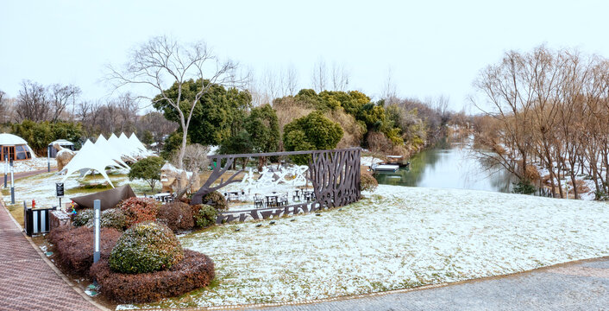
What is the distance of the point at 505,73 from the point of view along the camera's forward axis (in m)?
21.9

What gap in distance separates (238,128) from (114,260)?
2850 cm

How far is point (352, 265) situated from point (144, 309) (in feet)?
13.2

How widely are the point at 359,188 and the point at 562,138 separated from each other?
12.5 metres

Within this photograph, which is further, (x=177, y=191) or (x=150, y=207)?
(x=177, y=191)

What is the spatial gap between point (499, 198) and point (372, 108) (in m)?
27.3

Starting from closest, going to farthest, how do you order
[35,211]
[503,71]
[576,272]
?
[576,272] → [35,211] → [503,71]

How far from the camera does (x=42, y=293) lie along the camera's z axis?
21.4 ft

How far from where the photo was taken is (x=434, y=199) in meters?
16.5

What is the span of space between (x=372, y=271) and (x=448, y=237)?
11.7 ft

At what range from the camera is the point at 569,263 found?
852 cm

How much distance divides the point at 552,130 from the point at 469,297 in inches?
689

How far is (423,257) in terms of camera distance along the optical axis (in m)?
8.52

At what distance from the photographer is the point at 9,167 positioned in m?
29.0

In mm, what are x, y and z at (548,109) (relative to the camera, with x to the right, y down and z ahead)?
(13270, -2513, 21047)

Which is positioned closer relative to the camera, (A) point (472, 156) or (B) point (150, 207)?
(B) point (150, 207)

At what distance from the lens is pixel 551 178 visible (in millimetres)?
20375

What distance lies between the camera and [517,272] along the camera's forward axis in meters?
7.93

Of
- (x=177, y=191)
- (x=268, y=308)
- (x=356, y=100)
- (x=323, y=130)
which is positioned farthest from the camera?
(x=356, y=100)

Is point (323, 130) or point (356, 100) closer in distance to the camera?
point (323, 130)

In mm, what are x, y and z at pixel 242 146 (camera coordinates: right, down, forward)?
(-4725, -694, 29609)

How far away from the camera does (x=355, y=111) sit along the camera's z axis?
42562mm

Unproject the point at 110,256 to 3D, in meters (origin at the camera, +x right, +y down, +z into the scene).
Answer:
(-3.42, 1.78, 6.83)
